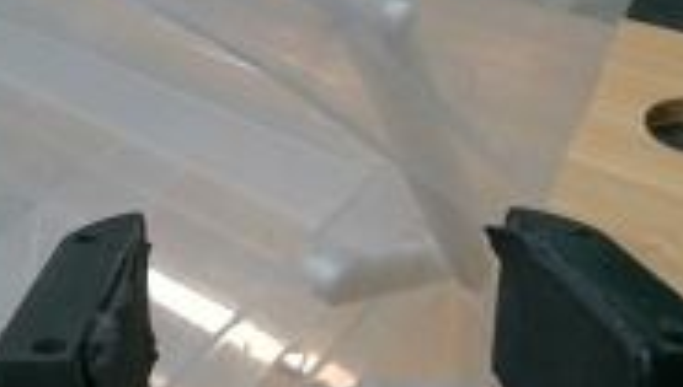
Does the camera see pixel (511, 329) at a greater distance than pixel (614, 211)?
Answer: no
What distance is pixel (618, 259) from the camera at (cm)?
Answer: 9.2
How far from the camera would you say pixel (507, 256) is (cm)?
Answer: 10.1
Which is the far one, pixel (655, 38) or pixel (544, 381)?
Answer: pixel (655, 38)
